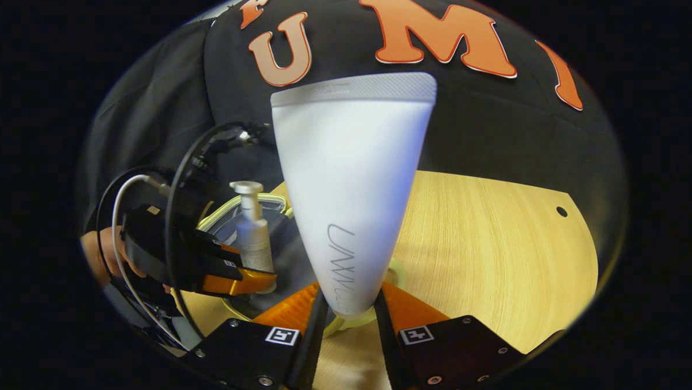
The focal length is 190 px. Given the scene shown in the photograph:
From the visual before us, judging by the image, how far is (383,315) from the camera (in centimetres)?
8.6

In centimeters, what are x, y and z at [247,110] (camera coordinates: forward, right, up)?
(62.8, -41.3, 40.7)

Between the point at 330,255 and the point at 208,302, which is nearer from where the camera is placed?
the point at 330,255

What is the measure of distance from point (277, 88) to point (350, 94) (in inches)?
26.09

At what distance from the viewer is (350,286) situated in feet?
0.281

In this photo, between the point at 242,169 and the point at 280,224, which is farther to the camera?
the point at 242,169

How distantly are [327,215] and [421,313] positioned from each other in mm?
87

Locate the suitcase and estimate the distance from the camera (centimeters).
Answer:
[224,211], 43.9 centimeters

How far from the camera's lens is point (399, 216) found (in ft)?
0.212

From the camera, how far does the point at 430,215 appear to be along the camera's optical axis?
41.5cm

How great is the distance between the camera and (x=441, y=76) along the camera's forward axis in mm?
324

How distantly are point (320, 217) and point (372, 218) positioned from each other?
18 millimetres

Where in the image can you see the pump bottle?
(252, 237)

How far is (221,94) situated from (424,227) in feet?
3.159

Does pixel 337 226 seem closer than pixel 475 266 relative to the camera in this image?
Yes

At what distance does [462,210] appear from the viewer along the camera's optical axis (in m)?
0.405

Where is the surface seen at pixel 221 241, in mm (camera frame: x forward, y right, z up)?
(378, -314, -128)

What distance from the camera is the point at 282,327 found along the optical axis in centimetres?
7.0

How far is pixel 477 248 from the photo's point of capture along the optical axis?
0.993 ft
